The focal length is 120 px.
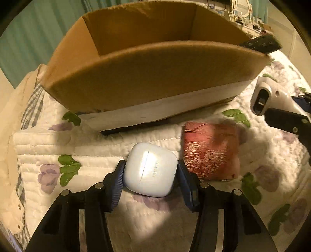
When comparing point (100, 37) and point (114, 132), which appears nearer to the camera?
point (114, 132)

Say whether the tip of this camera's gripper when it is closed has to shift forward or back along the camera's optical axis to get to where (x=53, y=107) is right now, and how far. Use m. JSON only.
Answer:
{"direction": "forward", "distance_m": 0.044}

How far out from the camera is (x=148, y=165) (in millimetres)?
95

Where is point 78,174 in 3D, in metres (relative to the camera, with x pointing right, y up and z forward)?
(-0.077, -0.045, 0.105)

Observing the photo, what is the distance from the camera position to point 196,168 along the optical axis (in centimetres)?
10.8

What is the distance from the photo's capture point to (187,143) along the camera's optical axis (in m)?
0.120

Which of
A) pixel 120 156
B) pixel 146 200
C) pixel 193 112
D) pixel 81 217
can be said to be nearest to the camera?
pixel 81 217

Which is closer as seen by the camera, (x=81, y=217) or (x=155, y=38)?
(x=81, y=217)

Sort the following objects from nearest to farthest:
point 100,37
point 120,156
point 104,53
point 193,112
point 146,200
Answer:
point 146,200 → point 120,156 → point 193,112 → point 100,37 → point 104,53

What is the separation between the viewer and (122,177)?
0.313 feet

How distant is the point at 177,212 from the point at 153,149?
6.4 cm

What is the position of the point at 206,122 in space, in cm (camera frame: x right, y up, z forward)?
(6.9, 1.2, 13.7)

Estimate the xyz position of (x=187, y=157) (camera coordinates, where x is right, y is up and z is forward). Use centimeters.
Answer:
(3.6, -2.5, 11.4)

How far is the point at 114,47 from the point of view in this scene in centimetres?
20.1

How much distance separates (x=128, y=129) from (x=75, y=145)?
70 millimetres

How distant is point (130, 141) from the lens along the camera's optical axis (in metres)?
0.130

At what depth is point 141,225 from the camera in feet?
0.267

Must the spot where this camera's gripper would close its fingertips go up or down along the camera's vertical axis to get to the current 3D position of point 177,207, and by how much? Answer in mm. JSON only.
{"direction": "down", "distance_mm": 35}

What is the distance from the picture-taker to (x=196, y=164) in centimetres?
11.0

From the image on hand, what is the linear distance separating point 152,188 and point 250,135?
14.2cm

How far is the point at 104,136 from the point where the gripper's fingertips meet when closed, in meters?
0.063

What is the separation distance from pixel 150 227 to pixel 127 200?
33 millimetres

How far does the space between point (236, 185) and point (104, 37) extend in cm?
31.9

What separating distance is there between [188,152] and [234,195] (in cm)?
6.5

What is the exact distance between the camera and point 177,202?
0.096 m

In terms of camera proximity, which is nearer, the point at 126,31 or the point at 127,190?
the point at 127,190

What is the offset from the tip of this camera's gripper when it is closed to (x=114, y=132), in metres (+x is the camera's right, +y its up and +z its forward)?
(-0.044, 0.035, 0.007)
